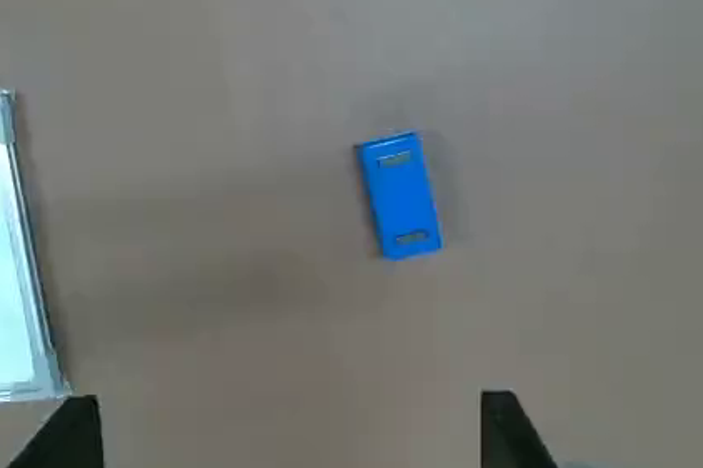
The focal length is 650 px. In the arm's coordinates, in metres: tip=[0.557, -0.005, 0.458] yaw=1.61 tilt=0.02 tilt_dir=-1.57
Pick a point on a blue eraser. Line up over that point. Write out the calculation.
Blue eraser: at (390, 160)
Spot straight below the gripper: (336, 174)
Gap right in the picture ≈ 0.049 m
Gap up in the picture ≈ 0.016 m
Picture right, in the arm's axes = (cos(yaw), sin(yaw)) = (cos(1.61), sin(1.61)) = (-0.039, 0.999)
Picture up, in the arm's axes = (-sin(yaw), cos(yaw)) = (-0.999, -0.039)
Move = gap right × picture right + gap up × picture up = 0.049 × (-0.039, 0.999) + 0.016 × (-0.999, -0.039) = (-0.018, 0.048) m
Goal = tip + move = (0.557, -0.005) + (-0.018, 0.048) = (0.539, 0.043) m
Length of the move = √((-0.018)² + 0.048²) = 0.051 m
Lined up before the move (within 0.02 m)? 0.051 ≥ 0.02, so no
